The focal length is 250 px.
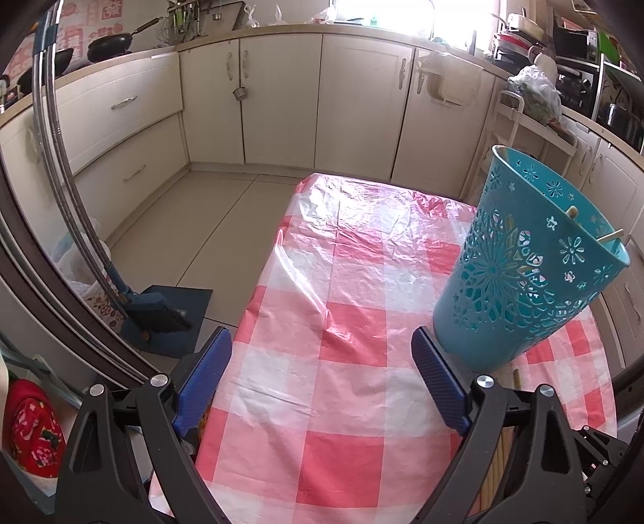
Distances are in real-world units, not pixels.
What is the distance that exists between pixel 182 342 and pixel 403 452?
2.026 feet

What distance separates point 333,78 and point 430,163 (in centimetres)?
57.3

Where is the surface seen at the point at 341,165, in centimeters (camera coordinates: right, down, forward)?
(10.3, -46.0, 111.4)

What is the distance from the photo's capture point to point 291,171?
1.187m

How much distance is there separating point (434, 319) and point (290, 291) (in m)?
0.136

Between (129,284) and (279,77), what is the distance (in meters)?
1.024

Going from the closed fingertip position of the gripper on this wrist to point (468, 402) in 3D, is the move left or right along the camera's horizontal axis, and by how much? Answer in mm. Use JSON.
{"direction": "right", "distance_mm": 48}

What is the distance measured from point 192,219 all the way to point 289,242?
2.921ft

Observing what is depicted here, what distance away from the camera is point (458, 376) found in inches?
2.79

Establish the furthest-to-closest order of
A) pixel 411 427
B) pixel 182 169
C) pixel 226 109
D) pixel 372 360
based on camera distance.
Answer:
pixel 182 169 > pixel 226 109 > pixel 372 360 > pixel 411 427

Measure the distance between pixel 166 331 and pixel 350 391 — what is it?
19.61 inches

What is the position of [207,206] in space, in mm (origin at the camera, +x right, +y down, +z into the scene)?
(-519, -254, 1034)

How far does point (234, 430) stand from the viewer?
133 mm

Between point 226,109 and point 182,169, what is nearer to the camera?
point 226,109

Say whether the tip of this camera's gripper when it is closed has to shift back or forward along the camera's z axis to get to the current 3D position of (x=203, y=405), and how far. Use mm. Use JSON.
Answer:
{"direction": "back", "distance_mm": 56}

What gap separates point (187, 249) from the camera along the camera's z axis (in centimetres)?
84.4

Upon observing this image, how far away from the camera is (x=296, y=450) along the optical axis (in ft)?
0.422

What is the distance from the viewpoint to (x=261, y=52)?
75.0 cm

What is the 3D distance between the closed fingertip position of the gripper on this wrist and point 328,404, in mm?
71

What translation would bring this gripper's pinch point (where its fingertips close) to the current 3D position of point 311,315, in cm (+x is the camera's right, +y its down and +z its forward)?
(-0.7, 1.0, 7.5)

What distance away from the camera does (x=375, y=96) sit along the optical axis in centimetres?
84.0

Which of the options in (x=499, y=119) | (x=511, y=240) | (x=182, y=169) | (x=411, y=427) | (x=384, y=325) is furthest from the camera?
(x=182, y=169)

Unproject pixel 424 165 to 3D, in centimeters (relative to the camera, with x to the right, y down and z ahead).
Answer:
(47.7, -44.3, 101.0)

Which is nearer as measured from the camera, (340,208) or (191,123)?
(340,208)

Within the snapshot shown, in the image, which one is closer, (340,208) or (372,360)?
(372,360)

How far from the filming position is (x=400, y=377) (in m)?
0.172

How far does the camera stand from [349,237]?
0.279 m
